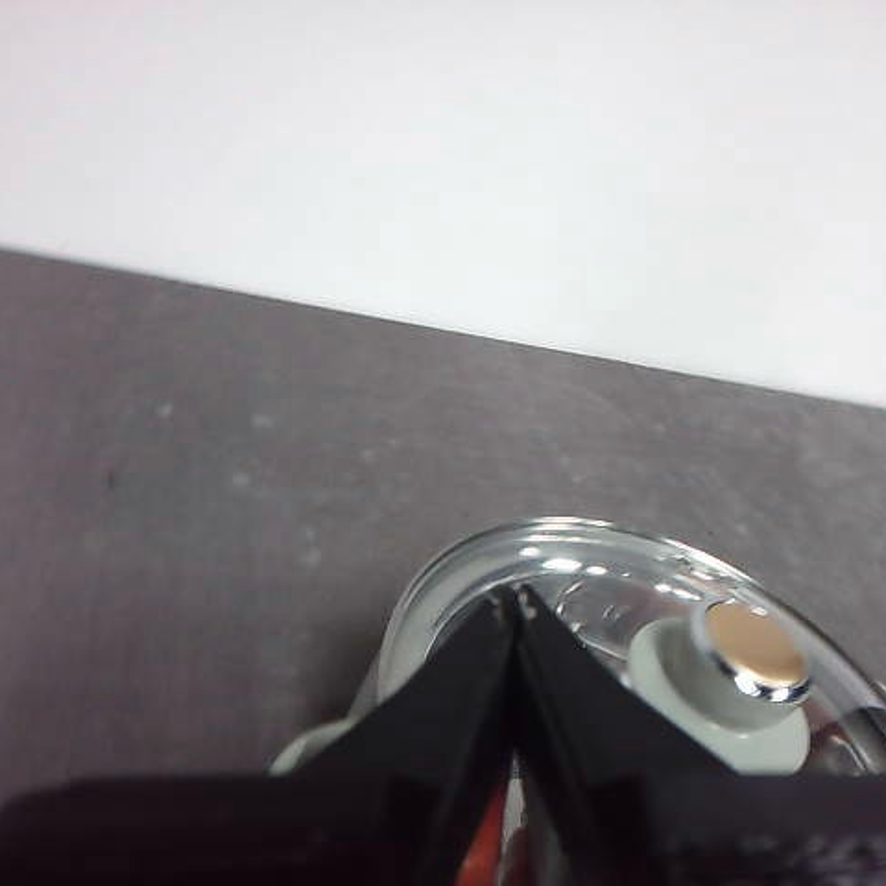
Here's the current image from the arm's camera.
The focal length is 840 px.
gripper advance to level with the lid - 148 millimeters.
the lid side relative to gripper (left/right) - Right.
